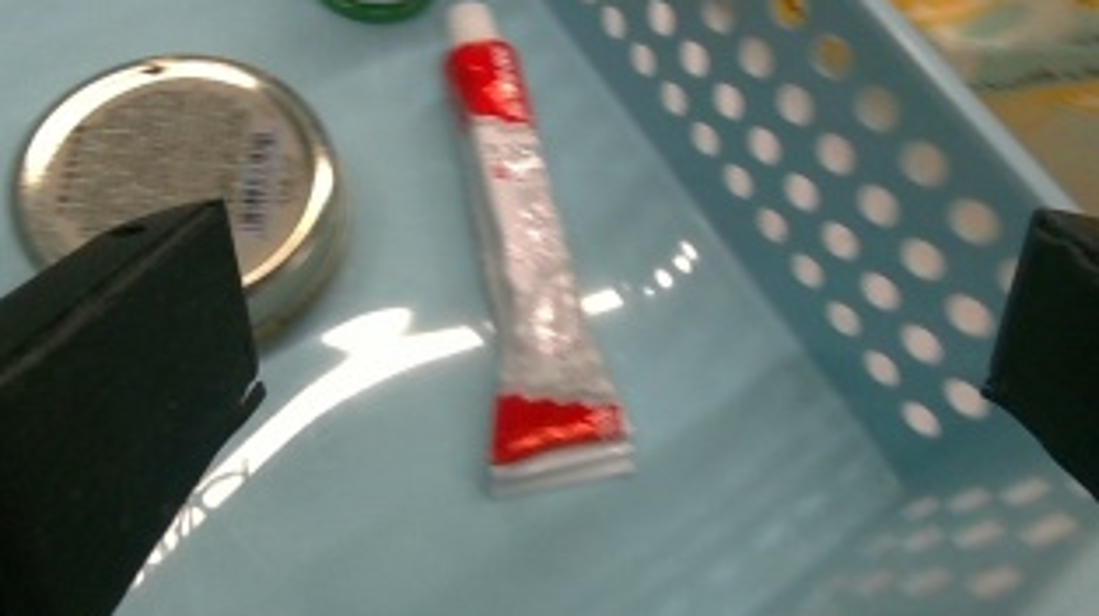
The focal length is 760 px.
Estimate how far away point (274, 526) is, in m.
0.17
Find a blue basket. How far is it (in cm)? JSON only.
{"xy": [799, 190], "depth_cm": 18.3}
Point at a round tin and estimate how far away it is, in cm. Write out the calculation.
Position in the image: (180, 131)
Edge pixels: (35, 127), (344, 230)
Apparent size = √((344 − 35)² + (230 − 127)²) = 326 px
Real size ≈ 7.0 cm
Depth = focal length × real size / apparent size = 760 × 7.0 / 326 = 16.3 cm
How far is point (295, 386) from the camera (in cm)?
17.8
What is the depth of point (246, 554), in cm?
16.2
